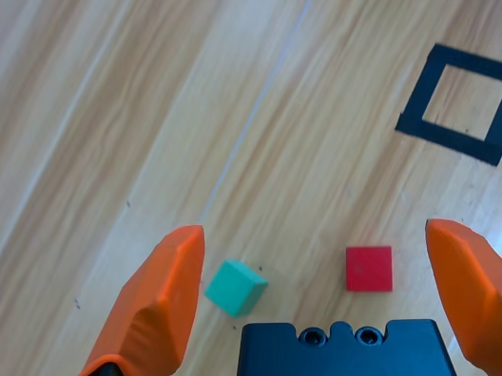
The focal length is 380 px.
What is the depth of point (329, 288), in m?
0.372
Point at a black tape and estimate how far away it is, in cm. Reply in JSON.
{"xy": [489, 150], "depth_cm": 35.5}
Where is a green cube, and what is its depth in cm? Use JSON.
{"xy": [235, 289], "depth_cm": 35.4}
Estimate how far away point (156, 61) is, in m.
0.471
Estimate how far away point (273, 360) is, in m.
0.078
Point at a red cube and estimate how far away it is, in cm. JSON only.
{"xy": [368, 262], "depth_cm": 32.8}
